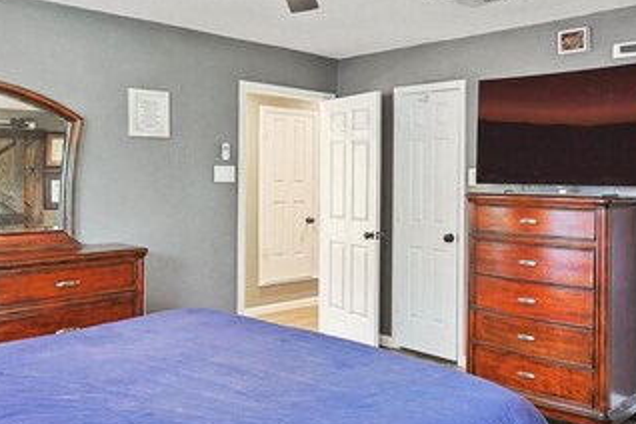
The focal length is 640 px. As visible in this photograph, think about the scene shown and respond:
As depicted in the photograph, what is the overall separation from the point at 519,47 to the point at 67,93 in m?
2.86

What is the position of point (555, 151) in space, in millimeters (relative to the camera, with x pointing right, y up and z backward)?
(1470, 378, -3753)

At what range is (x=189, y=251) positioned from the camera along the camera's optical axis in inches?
188

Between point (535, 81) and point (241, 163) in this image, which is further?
point (241, 163)

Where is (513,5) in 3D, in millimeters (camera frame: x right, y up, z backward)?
(1155, 1229, -3600)

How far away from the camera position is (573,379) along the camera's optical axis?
3.27m

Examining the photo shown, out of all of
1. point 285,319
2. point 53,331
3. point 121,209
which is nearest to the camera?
point 53,331

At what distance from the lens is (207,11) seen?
13.5ft

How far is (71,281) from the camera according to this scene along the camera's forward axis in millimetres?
3816

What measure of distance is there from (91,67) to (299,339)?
2.68 m

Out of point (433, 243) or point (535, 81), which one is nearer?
point (535, 81)

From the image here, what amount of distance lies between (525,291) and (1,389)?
8.31ft

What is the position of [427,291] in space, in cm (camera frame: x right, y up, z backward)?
(84, -59, -477)

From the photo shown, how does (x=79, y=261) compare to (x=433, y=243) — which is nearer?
(x=79, y=261)

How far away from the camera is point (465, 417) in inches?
62.1

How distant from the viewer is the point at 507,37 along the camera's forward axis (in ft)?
13.7

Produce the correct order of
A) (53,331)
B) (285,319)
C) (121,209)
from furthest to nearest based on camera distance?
(285,319)
(121,209)
(53,331)

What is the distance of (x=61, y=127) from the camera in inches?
165

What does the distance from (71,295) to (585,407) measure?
2.85 m

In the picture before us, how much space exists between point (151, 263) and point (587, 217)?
2898 mm

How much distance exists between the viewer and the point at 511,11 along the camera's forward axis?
374cm

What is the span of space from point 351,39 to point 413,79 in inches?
22.1

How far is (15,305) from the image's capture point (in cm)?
366
